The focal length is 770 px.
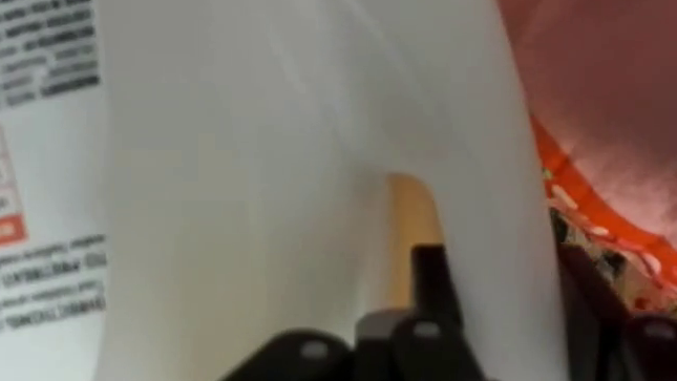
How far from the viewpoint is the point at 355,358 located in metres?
0.125

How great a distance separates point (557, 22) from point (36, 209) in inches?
4.39

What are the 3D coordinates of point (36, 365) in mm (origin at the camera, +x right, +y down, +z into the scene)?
(-50, 29, 128)

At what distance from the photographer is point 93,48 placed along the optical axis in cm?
12.8

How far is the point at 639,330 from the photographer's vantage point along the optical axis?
0.419 feet

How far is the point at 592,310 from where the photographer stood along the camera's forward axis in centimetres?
14.3

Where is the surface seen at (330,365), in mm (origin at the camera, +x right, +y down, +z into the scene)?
(-1, 27, 117)

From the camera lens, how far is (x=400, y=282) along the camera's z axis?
6.07 inches

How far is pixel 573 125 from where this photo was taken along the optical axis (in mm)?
166

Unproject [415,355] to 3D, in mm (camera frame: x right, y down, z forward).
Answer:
(12, 26, 119)

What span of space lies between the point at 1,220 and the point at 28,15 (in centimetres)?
3.4

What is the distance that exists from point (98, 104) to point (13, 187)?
0.75 inches

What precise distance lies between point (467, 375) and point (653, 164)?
0.072 meters

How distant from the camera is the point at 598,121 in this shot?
0.162m

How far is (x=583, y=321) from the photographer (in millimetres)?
149

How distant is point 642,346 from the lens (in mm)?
123

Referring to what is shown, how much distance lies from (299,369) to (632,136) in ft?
0.288
